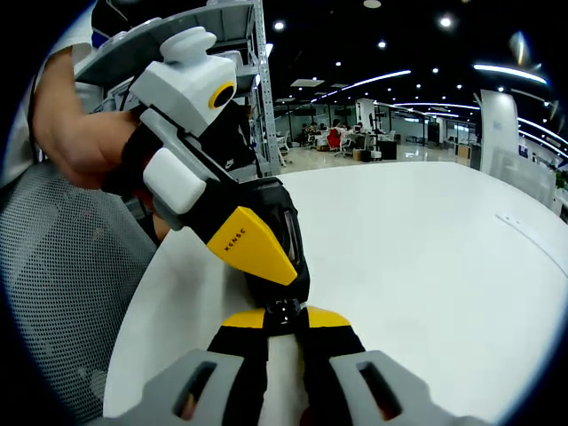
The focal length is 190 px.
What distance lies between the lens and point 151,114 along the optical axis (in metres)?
0.07

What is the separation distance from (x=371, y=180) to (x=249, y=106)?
93.8cm

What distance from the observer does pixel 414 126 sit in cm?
485.2

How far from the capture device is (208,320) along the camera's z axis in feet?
0.41

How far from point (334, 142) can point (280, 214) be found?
17.499ft

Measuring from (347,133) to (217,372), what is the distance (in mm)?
5140

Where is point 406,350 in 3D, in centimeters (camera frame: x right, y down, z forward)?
(7.7, 8.5, 8.1)

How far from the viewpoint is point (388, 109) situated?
4916 mm

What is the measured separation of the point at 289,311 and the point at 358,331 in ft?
0.17

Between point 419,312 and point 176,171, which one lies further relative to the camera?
point 419,312

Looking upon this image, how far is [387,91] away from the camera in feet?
15.39

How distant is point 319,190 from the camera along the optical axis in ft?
1.20

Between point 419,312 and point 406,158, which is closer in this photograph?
point 419,312

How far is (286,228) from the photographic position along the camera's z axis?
117mm

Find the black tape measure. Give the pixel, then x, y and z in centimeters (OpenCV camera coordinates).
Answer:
[286, 226], at (-0.1, 0.5, 11.7)

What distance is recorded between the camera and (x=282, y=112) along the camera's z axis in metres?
5.59

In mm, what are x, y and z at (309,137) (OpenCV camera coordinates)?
(706, -2665, 5648)

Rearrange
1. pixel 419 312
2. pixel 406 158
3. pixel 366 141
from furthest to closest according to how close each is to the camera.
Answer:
pixel 366 141
pixel 406 158
pixel 419 312
